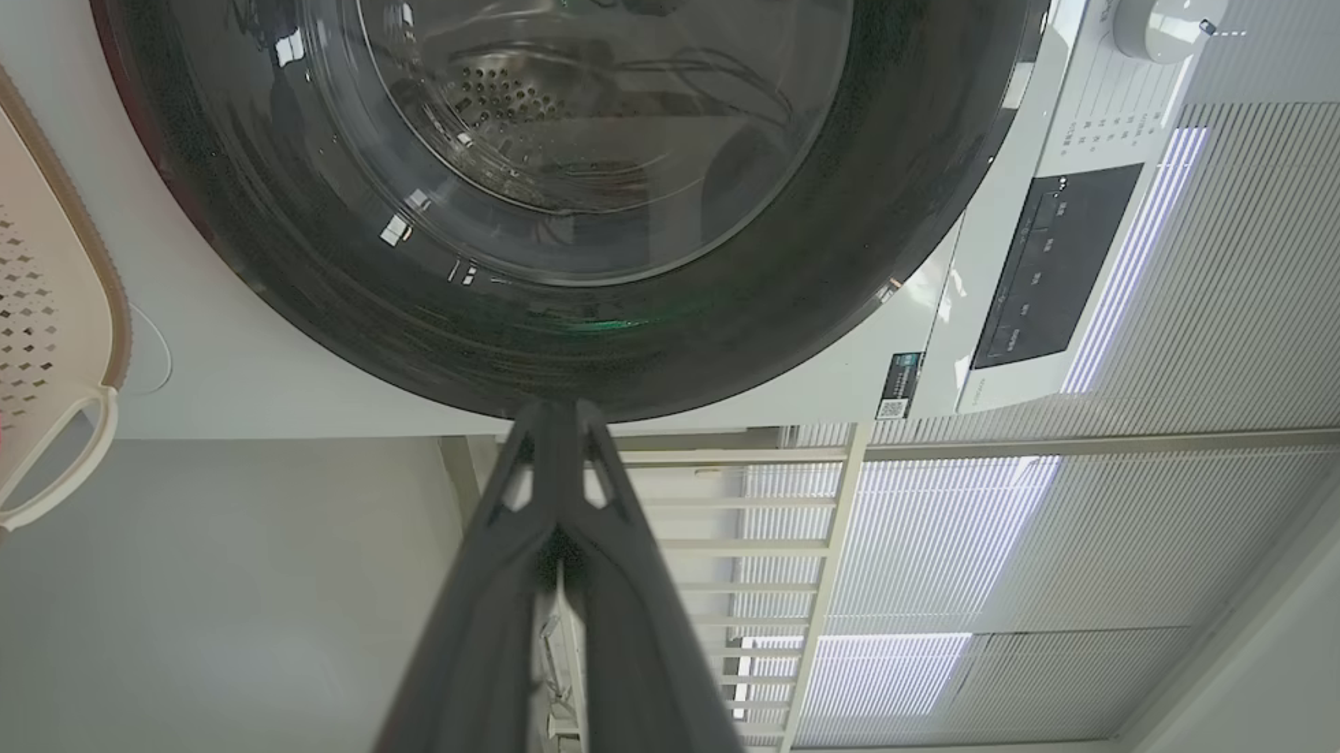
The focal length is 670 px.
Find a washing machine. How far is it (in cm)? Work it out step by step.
Location: (654, 118)
Endpoints: (136, 131), (1173, 131)
Span in the image = 1173 - 136 = 1037 px
Physical span ≈ 62.3 cm
Depth = focal length · physical span / span in the image = 670 · 62.3 / 1037 = 40.3 cm
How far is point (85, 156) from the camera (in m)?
0.420
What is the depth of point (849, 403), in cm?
52.5
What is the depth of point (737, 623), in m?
2.274
